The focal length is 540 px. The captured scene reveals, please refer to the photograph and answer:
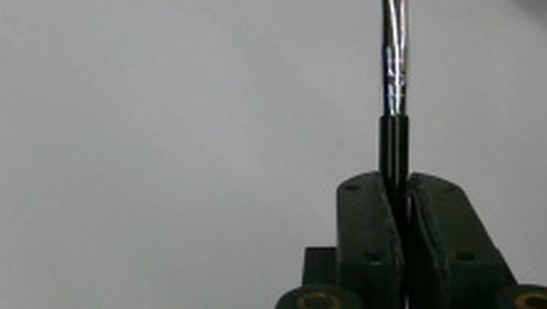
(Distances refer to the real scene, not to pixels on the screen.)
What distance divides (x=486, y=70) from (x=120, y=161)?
5.03 inches

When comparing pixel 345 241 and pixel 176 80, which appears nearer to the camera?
pixel 345 241

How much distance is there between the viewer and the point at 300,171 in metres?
0.177

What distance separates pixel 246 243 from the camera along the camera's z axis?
0.568 ft

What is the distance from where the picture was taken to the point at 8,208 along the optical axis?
18.8 cm

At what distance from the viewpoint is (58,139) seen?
0.634 ft

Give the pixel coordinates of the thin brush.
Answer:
(394, 50)

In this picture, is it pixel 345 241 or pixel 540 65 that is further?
pixel 540 65

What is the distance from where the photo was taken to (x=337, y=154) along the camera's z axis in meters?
0.177

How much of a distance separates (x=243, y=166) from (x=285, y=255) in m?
0.033

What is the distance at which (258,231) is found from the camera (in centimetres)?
17.4

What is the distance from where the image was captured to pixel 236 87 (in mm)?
190

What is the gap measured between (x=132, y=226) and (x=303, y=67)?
0.077m

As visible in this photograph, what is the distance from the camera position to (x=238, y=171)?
0.592ft

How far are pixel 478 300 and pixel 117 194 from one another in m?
0.140

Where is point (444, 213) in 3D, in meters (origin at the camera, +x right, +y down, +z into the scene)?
(0.027, 0.009, 0.081)

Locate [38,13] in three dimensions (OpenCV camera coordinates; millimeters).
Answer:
(-83, -50, 209)

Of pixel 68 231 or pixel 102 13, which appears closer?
pixel 68 231
